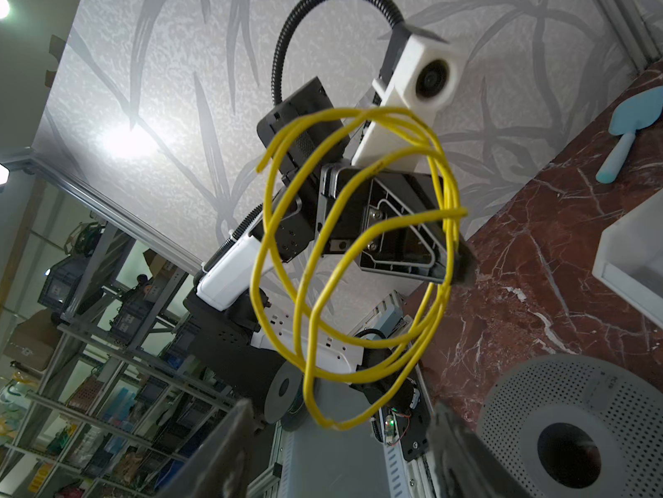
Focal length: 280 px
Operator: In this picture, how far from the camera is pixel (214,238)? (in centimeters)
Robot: 78 centimeters
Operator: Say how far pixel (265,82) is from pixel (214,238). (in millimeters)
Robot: 395 millimeters
